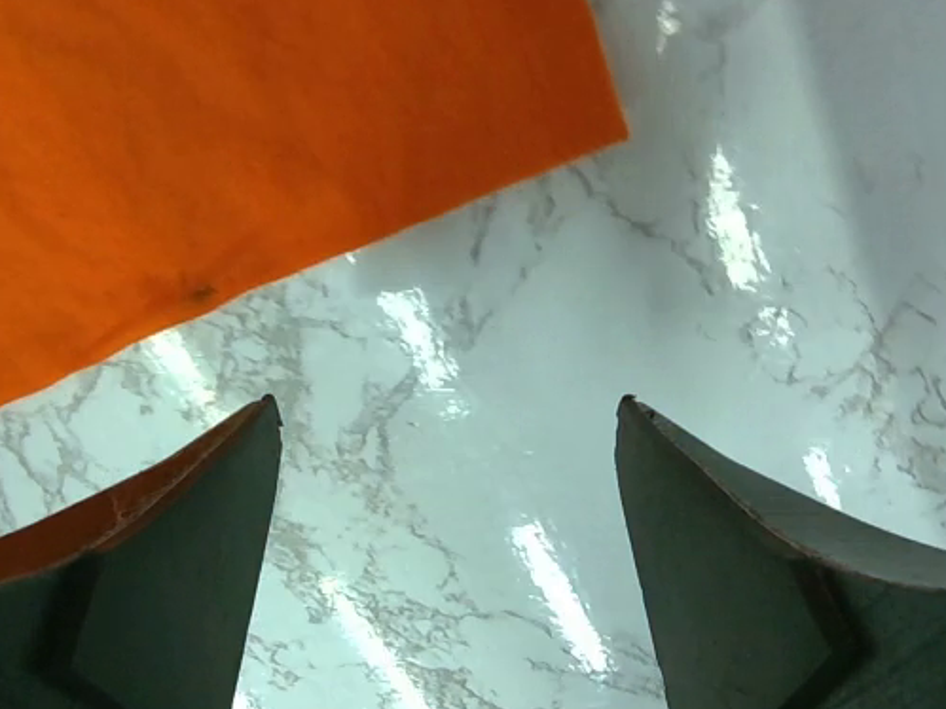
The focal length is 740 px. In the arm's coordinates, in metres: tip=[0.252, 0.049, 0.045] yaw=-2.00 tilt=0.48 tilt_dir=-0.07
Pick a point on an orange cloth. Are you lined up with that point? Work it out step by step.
Orange cloth: pixel (158, 84)
Where the gripper would land: (471, 342)
Offset right in the image ≈ -0.068 m
Offset up in the image ≈ 0.060 m
Image right, in the arm's axes = (cos(yaw), sin(yaw)) = (cos(-2.00), sin(-2.00)) = (-0.416, -0.909)
Image up, in the arm's axes = (-sin(yaw), cos(yaw)) = (0.909, -0.416)
Move = offset right × image right + offset up × image up = -0.068 × (-0.416, -0.909) + 0.060 × (0.909, -0.416) = (0.083, 0.037) m
New position = tip + move = (0.252, 0.049) + (0.083, 0.037) = (0.335, 0.086) m
Length of the move = √(0.083² + 0.037²) = 0.091 m
Lined up (within 0.02 m)? 0.091 ≥ 0.02, so no
